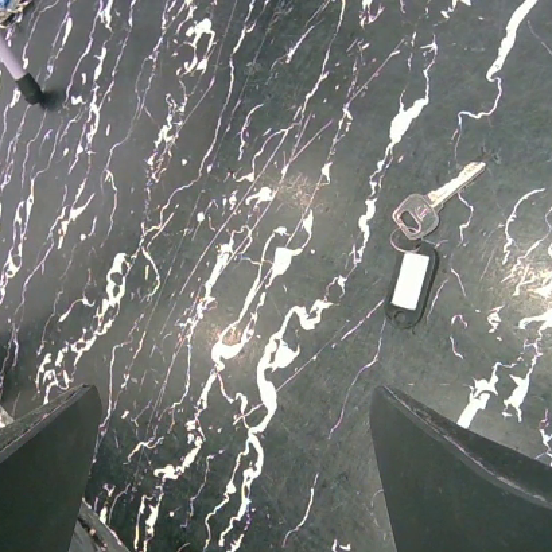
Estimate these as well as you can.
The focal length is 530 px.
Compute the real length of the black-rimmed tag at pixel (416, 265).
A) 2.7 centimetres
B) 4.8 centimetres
B) 4.8 centimetres
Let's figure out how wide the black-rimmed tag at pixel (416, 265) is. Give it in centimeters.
2.0 centimetres.
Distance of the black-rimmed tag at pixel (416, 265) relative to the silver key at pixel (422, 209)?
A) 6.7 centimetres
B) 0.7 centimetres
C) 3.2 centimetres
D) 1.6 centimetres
C) 3.2 centimetres
